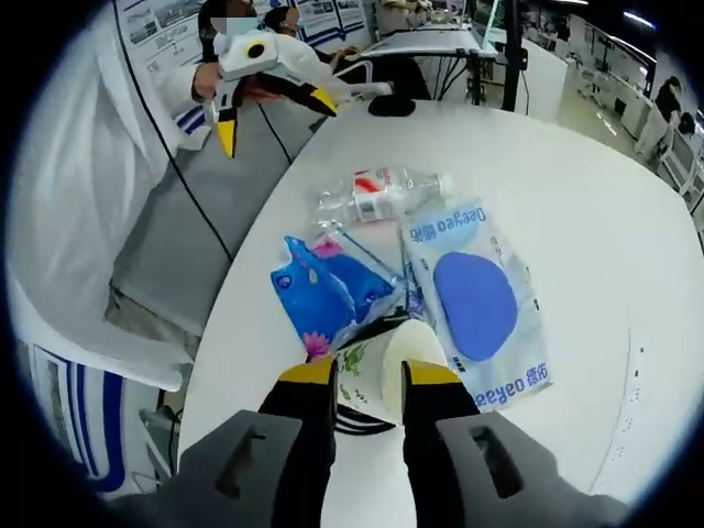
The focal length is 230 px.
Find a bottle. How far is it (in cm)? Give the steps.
Position in the image: (385, 193)
Opposite edges: (380, 169), (387, 218)
Size in pixels = √((387 - 380)² + (218 - 169)²) = 49 px
Actual size ≈ 5.6 cm
Distance = focal length · actual size / size in pixels = 230 · 5.6 / 49 = 26.3 cm
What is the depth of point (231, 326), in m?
0.26
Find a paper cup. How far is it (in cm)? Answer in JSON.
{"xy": [370, 363], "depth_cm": 12.9}
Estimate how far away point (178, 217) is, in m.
0.24
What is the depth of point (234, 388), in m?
0.21
